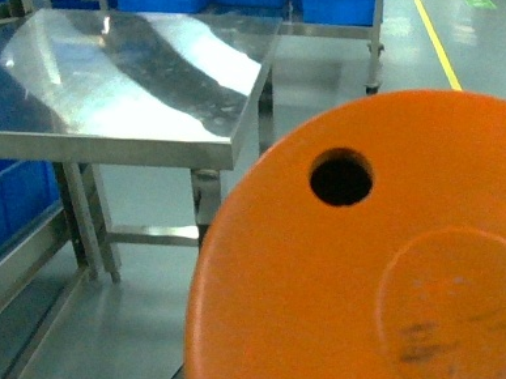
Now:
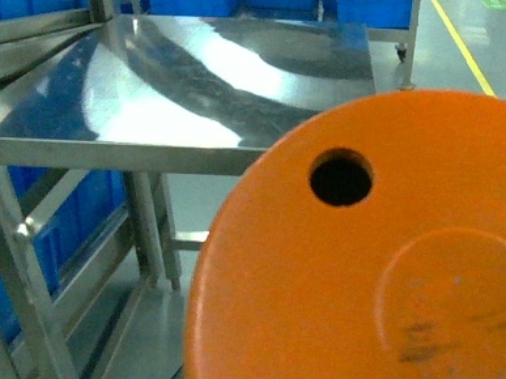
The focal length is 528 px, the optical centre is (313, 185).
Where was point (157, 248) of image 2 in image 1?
[93, 241]
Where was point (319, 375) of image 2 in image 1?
moved
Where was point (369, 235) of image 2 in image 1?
moved
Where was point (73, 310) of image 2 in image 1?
out of view
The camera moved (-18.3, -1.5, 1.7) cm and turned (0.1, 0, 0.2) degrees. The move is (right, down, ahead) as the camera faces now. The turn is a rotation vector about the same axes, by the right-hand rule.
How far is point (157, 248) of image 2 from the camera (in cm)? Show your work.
Match in image 1: (93, 241)
Lens distortion: small
Without the rotation = (93, 241) rotated by (-0.1, 0, -0.2) degrees = (93, 243)
Shift in x = 93 - 157 = -64 px
Pixels from centre = 93 - 313 = -220 px
Depth = (focal length * move right - pixels from centre * move ahead) / shift = (528 * (-18.3) - (-220) * 1.7) / (-64) = (-9662.4 - (-374)) / (-64) = -9288.4 / (-64) = 145.1 cm
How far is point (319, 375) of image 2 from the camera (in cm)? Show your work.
Match in image 1: it moved, so can't triangulate
Depth: about 6.5 cm
